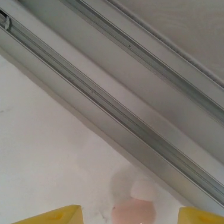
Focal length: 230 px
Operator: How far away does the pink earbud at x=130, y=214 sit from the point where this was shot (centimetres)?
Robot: 11.3 cm
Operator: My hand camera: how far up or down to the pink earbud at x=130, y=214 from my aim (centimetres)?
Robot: down: 1.6 cm
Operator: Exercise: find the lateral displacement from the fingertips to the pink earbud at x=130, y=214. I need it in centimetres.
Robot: left: 0.1 cm
